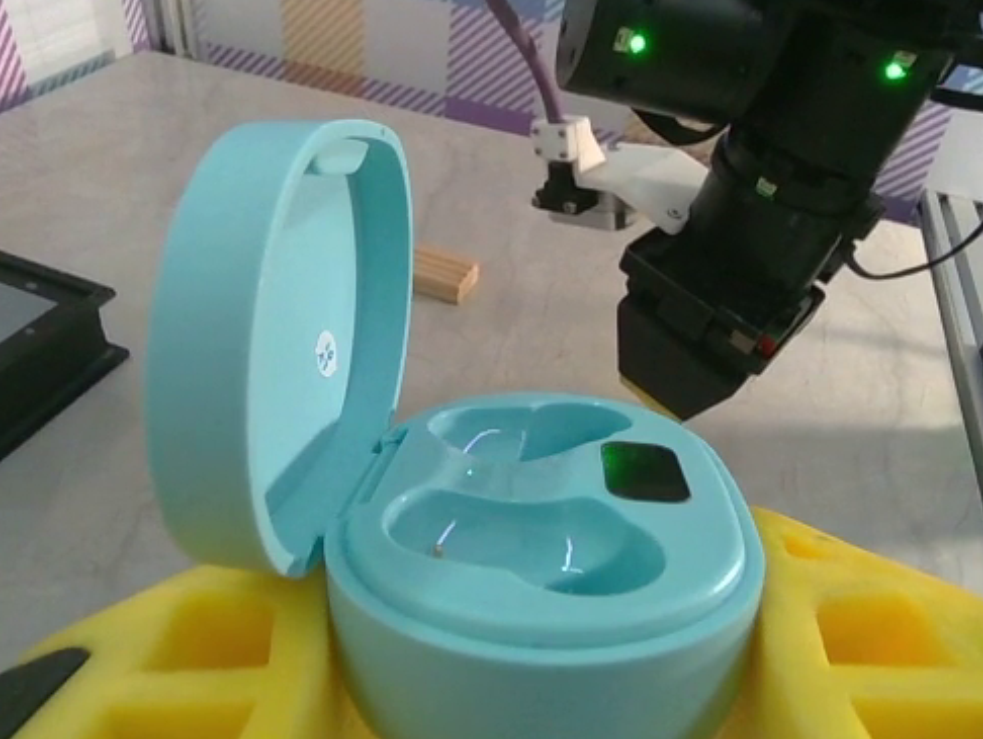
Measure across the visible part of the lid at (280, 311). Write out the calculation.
True size ≈ 3.5 cm
Edges: (249, 568), (304, 122)
Size in pixels = √((304 − 249)² + (568 − 122)²) = 449 px
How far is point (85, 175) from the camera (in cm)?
55.0
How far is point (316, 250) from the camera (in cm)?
8.5
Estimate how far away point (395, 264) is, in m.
0.10
